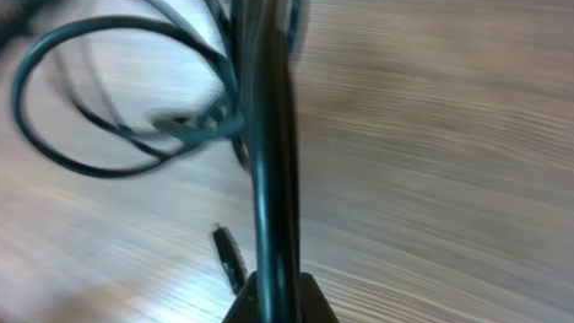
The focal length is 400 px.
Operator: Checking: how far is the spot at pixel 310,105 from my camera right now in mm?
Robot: 345 mm
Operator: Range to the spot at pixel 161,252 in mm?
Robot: 426 mm
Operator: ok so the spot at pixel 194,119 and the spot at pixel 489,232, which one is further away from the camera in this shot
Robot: the spot at pixel 194,119
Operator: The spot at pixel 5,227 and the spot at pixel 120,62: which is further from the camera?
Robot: the spot at pixel 5,227
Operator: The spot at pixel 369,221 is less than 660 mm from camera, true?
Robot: yes
